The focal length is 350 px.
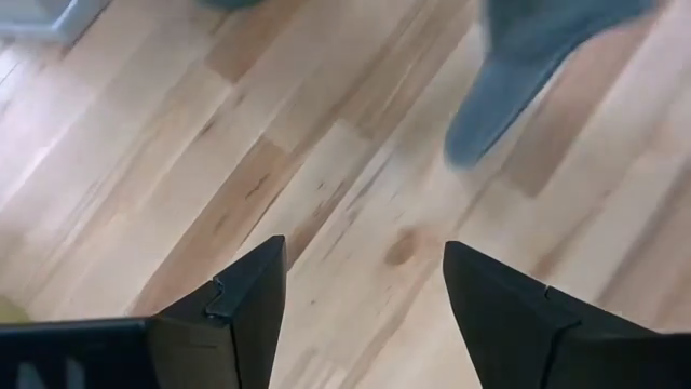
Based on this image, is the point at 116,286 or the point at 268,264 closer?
the point at 268,264

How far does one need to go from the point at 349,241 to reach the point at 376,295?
0.161ft

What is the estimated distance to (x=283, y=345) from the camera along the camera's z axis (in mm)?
280

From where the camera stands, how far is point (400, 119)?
300 millimetres

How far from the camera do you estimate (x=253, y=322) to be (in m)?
0.07

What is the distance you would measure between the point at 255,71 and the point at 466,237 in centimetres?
22.8

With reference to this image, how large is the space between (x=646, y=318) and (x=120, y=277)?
0.44m

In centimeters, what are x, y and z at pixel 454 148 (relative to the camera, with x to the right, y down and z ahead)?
(9.0, -4.2, 29.6)

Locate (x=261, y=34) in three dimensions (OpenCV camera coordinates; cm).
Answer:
(-7.5, -14.3, 30.3)

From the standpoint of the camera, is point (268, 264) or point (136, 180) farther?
point (136, 180)

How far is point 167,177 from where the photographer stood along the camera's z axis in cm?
29.0

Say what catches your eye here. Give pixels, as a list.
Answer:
- hat (528, 65)

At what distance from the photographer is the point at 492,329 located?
0.08 metres

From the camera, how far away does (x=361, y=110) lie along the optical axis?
0.30m

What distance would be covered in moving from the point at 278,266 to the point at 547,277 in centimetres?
28.0

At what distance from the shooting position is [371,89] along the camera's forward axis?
0.990ft

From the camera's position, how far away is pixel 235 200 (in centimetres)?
29.0
